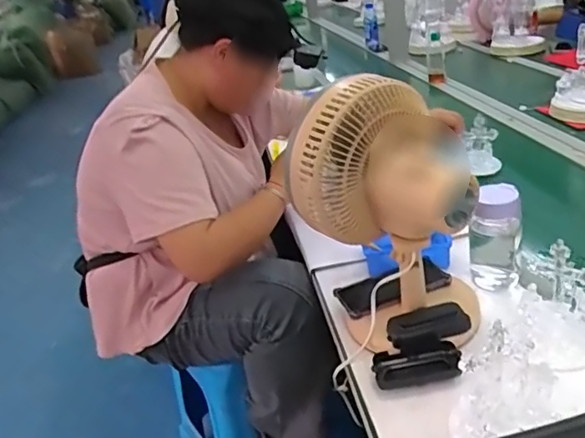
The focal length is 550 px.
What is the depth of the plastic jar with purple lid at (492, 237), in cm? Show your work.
Endpoints: (494, 183), (494, 291)
Physical span ~ 16.3 cm
Span in the image = 291 - 183 = 108 px
Depth = focal length * physical span / span in the image = 550 * 16.3 / 108 = 83.0 cm
